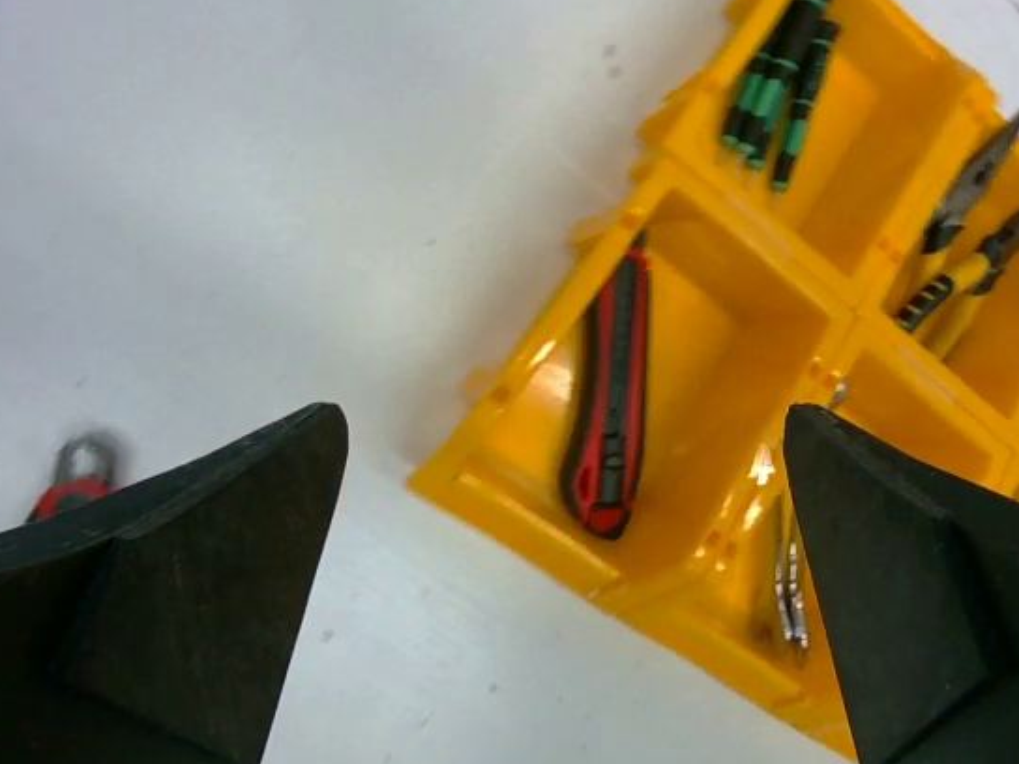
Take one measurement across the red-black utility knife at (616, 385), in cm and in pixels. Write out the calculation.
Actual span ≈ 3.2 cm
Opposite edges: (581, 380), (646, 391)
Apparent span = √((646 - 581)² + (391 - 380)²) = 66 px
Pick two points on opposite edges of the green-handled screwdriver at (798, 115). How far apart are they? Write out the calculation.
Actual span ≈ 9.4 cm
Opposite edges: (775, 189), (829, 21)
Apparent span = √((829 - 775)² + (189 - 21)²) = 176 px
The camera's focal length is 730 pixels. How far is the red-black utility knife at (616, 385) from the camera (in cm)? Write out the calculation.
Distance = focal length · actual span / apparent span = 730 · 3.2 / 66 = 35.4 cm
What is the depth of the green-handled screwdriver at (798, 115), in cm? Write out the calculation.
Distance = focal length · actual span / apparent span = 730 · 9.4 / 176 = 39.0 cm
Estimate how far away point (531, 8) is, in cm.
36.3
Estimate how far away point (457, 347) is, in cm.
35.3
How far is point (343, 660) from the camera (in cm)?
33.7
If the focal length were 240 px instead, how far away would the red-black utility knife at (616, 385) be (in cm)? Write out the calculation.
Distance = focal length · actual span / apparent span = 240 · 3.2 / 66 = 11.6 cm
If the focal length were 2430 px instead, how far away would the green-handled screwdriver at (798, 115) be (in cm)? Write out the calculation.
Distance = focal length · actual span / apparent span = 2430 · 9.4 / 176 = 129.8 cm
